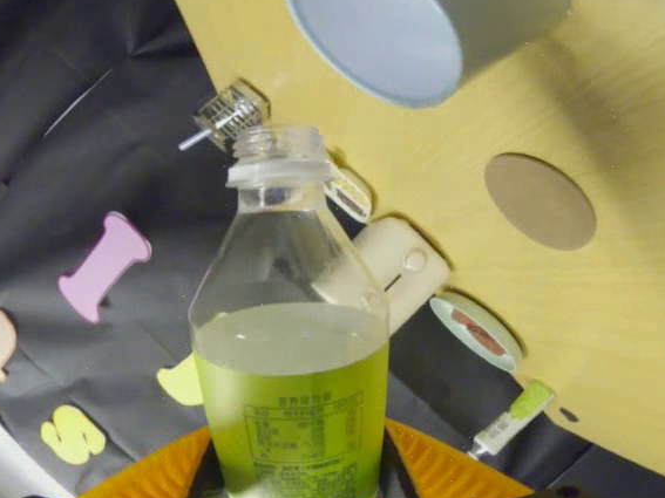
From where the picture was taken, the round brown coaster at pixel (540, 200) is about 0.294 metres away.
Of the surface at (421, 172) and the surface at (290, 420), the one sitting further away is the surface at (421, 172).
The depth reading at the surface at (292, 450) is 0.094 metres.
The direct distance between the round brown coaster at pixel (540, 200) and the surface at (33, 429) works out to 1.416 metres.
